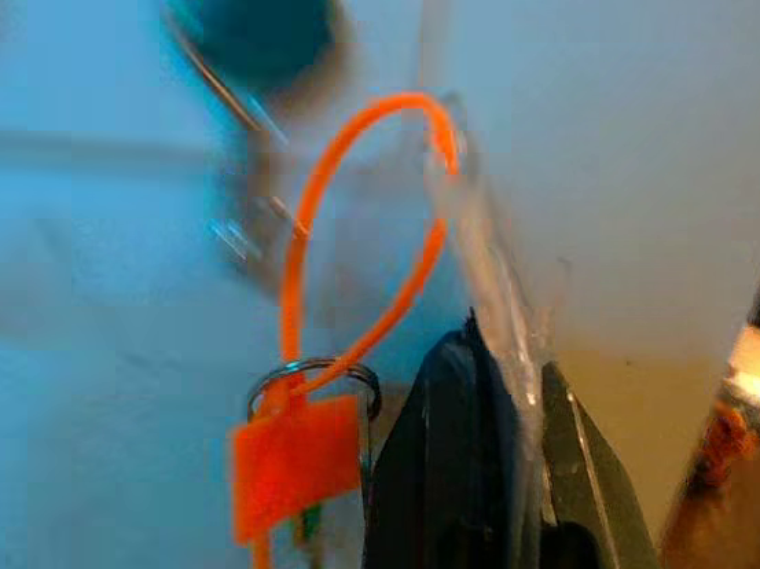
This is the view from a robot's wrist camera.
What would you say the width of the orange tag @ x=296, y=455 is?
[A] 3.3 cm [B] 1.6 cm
[B] 1.6 cm
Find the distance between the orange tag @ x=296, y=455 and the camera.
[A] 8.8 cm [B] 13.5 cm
[A] 8.8 cm
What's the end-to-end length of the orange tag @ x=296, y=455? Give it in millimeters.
22 mm
